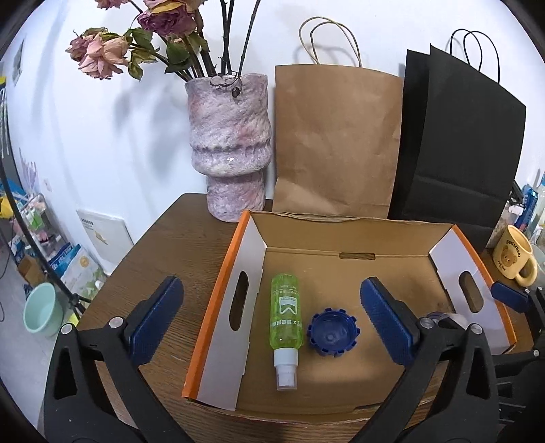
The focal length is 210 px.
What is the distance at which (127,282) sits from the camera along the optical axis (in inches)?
9.46

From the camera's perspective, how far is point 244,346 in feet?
0.57

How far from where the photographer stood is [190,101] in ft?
0.80

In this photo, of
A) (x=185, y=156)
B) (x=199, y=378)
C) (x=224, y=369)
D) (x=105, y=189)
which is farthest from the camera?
(x=105, y=189)

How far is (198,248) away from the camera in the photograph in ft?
1.01

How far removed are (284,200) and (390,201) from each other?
0.19 meters

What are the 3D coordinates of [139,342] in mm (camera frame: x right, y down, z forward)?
(-48, 46, 55)

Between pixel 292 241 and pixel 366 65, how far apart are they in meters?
0.32

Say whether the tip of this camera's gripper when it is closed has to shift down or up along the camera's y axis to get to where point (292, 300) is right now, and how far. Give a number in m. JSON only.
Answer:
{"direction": "down", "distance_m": 0.050}

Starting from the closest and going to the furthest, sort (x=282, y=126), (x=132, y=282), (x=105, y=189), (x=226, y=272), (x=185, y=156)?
(x=226, y=272), (x=132, y=282), (x=282, y=126), (x=185, y=156), (x=105, y=189)

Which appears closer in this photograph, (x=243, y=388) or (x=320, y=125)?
(x=243, y=388)

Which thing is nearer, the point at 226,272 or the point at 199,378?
the point at 199,378

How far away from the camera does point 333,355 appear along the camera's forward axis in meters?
0.17

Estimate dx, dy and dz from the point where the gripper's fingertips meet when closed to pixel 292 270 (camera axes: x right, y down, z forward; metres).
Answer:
(0.029, 0.037, 0.141)

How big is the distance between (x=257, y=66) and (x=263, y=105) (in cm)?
10.8

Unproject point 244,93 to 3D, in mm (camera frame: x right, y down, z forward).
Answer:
(-35, -158, 237)

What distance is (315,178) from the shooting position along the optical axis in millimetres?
331

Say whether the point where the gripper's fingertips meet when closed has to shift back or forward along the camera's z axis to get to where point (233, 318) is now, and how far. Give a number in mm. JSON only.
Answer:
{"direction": "forward", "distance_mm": 42}

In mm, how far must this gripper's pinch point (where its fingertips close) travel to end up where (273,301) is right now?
95

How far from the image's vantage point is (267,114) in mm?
287

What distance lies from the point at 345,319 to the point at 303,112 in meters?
0.28

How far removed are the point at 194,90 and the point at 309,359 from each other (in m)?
0.34

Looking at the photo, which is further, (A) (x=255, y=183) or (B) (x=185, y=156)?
(B) (x=185, y=156)

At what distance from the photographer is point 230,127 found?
254 millimetres

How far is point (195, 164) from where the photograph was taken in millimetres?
298

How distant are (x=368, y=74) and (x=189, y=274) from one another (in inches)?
15.00

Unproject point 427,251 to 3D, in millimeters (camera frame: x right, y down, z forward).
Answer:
(258, 60, 273)
